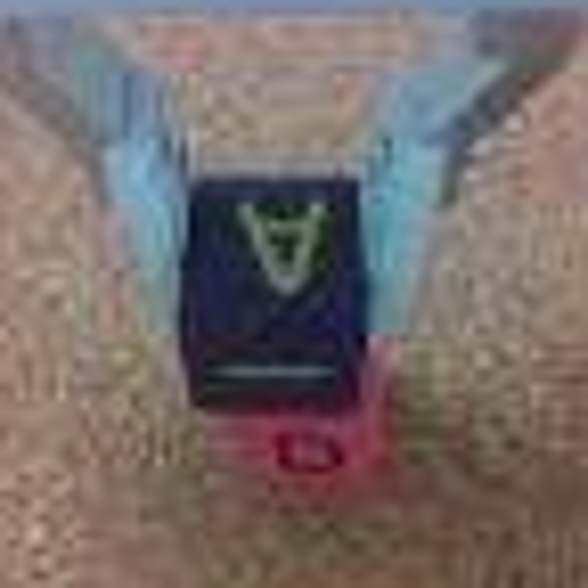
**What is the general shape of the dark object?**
Roughly a cube

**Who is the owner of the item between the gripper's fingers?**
The owner of the item cannot be determined from the photograph.

**Work out which of the spot at pixel column 118, row 567 and the spot at pixel column 494, row 183 is closer to the camera.**
the spot at pixel column 118, row 567

**Give the depth of the spot at pixel column 371, row 53 relative to the camera. I need it in centimetres. No need to be exact. Spell it out.**
thirty-two centimetres

**What's the front-to-back distance from the purple block at pixel column 281, row 265 to the pink block at pixel column 306, row 445, relative to the camera in centimetres? No need to be exact. Spell it out.**
five centimetres

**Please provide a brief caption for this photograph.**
Gripper holding a block above another

